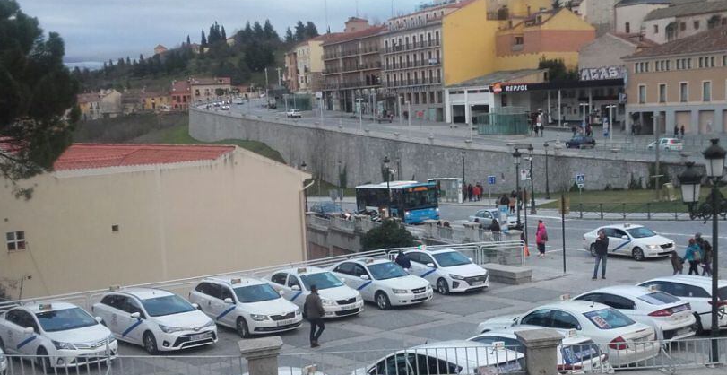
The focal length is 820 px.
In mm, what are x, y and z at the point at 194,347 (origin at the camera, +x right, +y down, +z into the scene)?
(-3777, 3567, 18219)

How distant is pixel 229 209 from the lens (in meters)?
29.7

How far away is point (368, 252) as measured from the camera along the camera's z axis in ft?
92.0

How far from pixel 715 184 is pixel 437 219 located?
3046 cm

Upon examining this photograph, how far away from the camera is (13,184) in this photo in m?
23.6

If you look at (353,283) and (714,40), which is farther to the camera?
(714,40)

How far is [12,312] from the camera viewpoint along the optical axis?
17.1 m

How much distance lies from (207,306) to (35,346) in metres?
5.27

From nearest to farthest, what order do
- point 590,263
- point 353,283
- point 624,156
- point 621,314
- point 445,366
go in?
point 445,366 < point 621,314 < point 353,283 < point 590,263 < point 624,156

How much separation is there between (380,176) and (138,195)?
142ft

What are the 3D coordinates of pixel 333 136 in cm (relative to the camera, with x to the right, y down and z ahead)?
(-281, -481, 7756)

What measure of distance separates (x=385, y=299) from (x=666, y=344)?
11.5 metres

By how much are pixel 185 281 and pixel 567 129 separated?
5414cm

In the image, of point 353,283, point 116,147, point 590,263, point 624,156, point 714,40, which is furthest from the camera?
point 714,40

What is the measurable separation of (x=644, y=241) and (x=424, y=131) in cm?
4802

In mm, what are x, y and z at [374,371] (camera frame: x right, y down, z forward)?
(144, 2465, 10933)

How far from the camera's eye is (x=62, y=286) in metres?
26.1

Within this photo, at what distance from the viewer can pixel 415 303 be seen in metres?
22.5

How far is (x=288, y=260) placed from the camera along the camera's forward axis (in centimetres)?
3147

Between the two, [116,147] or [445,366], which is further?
[116,147]

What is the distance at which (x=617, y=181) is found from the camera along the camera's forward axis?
4949 centimetres

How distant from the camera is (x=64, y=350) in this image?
1575 centimetres
